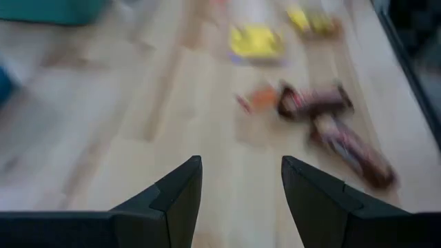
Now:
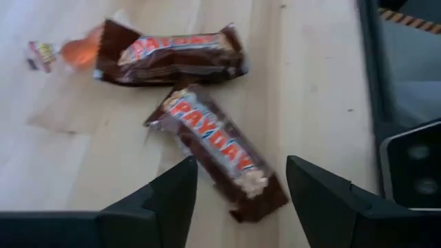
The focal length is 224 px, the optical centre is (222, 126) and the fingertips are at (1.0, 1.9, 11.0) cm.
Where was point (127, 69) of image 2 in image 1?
[292, 110]
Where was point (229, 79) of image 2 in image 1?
[344, 111]
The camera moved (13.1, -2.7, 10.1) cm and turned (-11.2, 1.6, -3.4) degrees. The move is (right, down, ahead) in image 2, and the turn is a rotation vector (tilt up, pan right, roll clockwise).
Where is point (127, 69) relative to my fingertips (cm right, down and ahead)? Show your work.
In image 1: (292, 110)
Lens distortion: small
Corrected for the turn = (292, 110) rotated by (11.2, -1.6, 3.4) degrees = (289, 69)
Shift in x = 289 - 127 = 162 px
Pixels from centre = 289 - 222 = 67 px
Depth = (focal length · move right - pixels from centre · move ahead) / shift = (224 · 13.1 - 67 · 10.1) / 162 = (2934.4 - 676.7) / 162 = 2257.7 / 162 = 13.9 cm
Right of the camera = (x - centre x) · depth / focal length = (127 - 222) · 13.9 / 224 = -5.9 cm
Down from the camera = (y - centre y) · depth / focal length = (69 - 126) · 13.9 / 224 = -3.5 cm
From the fingertips = (right, down, depth) - fingertips = (-5.9, -3.5, 13.9) - (1.0, 1.9, 11.0) = (-6.9, -5.4, 2.9) cm
Between the fingers? no
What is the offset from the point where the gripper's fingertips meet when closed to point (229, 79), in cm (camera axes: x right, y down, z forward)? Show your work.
In image 1: (344, 111)
Lens distortion: small
Corrected for the turn = (344, 111) rotated by (11.2, -1.6, 3.4) degrees = (341, 74)
Shift in x = 341 - 229 = 112 px
Pixels from centre = 341 - 222 = 119 px
Depth = (focal length · move right - pixels from centre · move ahead) / shift = (224 · 13.1 - 119 · 10.1) / 112 = (2934.4 - 1201.9) / 112 = 1732.5 / 112 = 15.5 cm
Right of the camera = (x - centre x) · depth / focal length = (229 - 222) · 15.5 / 224 = 0.5 cm
Down from the camera = (y - centre y) · depth / focal length = (79 - 126) · 15.5 / 224 = -3.3 cm
From the fingertips = (right, down, depth) - fingertips = (0.5, -3.3, 15.5) - (1.0, 1.9, 11.0) = (-0.5, -5.2, 4.5) cm
Between the fingers? no
